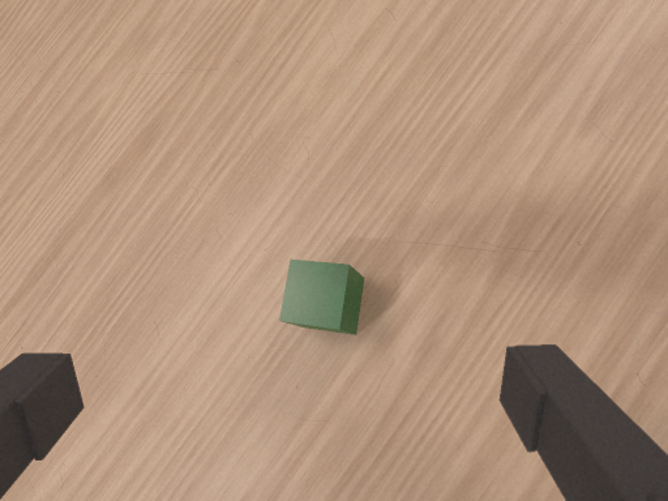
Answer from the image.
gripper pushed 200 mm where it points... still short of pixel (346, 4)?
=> No
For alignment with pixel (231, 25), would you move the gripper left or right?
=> Left
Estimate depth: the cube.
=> Approximately 154 mm
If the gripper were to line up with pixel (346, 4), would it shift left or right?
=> Right
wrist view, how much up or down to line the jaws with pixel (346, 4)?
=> Up: 101 mm
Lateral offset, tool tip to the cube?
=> Right: 6 mm
